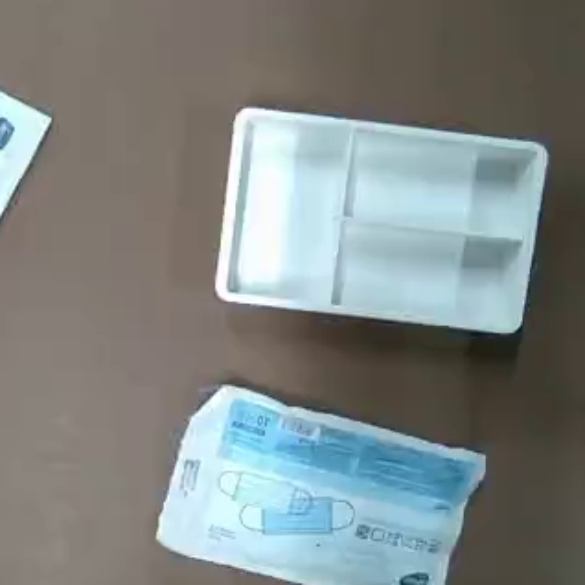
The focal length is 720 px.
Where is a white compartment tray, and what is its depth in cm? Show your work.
Location: (352, 217)
Endpoints: (225, 202), (533, 240)
Size in the image = √((533 − 225)² + (240 − 202)²) = 310 px
Physical size ≈ 23.7 cm
Depth = focal length × physical size / size in the image = 720 × 23.7 / 310 = 55.0 cm
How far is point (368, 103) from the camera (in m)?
0.56
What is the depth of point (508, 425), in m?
0.58
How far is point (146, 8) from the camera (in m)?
0.55
